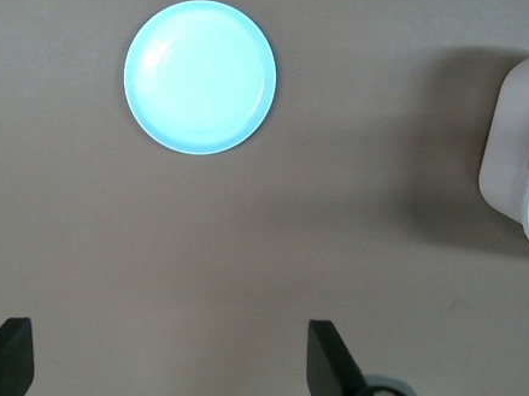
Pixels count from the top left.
0.1 meters wide hole, the blue plate near <199, 61> pass or not

No

How far is the blue plate near <199, 61> from where the picture was taken?

About 0.573 meters

